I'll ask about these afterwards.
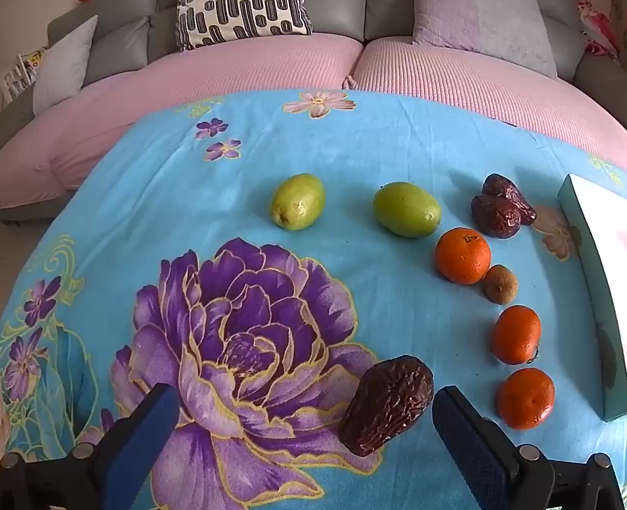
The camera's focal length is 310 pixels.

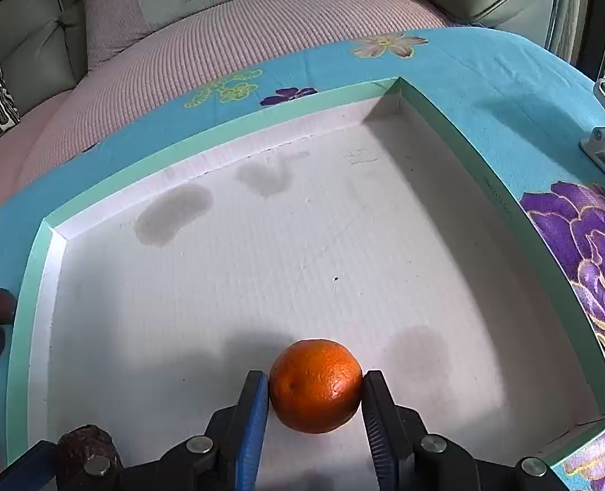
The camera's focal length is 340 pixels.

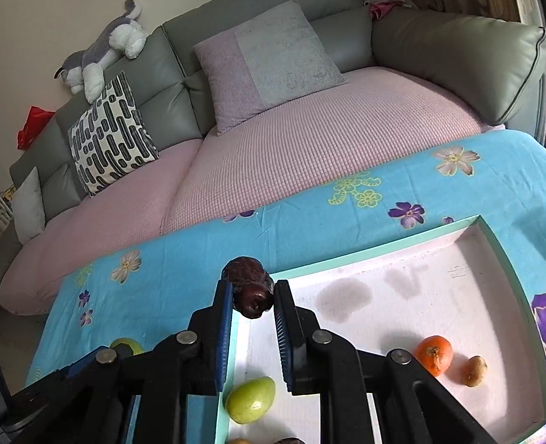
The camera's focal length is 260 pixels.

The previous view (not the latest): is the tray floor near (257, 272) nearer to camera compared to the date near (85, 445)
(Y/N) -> N
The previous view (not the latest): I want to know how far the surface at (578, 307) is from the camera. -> 0.101 m
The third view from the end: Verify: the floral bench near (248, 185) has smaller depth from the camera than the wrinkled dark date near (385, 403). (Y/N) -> N
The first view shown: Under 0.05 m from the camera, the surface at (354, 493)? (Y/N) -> N
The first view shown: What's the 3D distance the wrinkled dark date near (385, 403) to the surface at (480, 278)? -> 0.110 m
